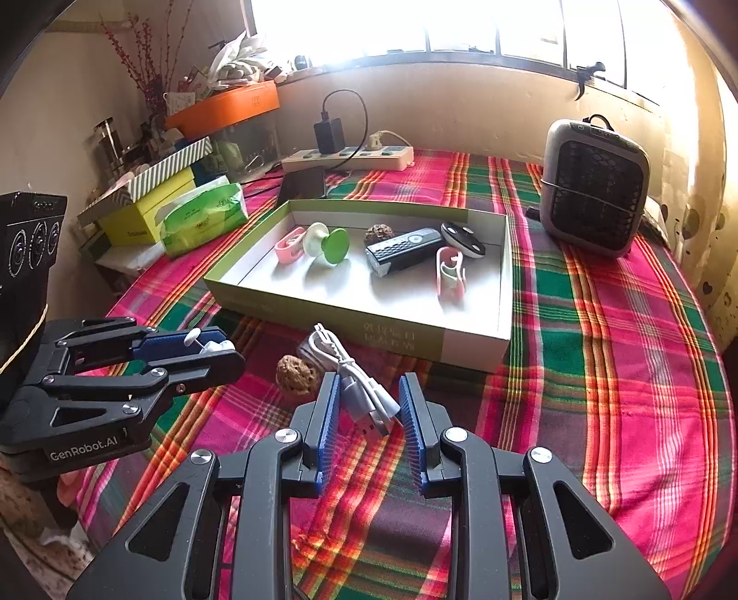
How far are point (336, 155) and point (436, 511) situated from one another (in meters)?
0.526

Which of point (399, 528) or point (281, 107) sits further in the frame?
point (281, 107)

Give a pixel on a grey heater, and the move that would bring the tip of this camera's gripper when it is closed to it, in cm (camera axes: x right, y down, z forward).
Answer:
(595, 185), offset (21.6, -15.5, 5.6)

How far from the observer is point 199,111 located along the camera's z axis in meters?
0.410

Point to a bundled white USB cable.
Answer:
(365, 393)

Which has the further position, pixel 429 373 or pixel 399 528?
pixel 429 373

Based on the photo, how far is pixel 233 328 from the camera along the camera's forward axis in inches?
8.86

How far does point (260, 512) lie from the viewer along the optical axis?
0.162 ft

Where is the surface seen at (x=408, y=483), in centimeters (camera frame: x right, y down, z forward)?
(2.2, 9.2, 12.9)

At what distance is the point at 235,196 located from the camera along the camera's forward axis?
341 mm

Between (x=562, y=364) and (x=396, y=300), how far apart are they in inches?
5.27

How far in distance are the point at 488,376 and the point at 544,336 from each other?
0.192ft

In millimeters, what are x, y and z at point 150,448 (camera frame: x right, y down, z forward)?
(-166, 106, 150)

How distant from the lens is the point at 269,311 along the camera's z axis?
0.210 m

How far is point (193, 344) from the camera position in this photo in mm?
138

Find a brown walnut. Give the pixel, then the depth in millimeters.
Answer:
(298, 372), 156 millimeters

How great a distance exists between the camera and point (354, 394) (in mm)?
113

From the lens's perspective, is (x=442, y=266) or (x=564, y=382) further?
(x=442, y=266)

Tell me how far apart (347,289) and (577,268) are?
0.221 meters

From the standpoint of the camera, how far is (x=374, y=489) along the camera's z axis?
0.425 feet
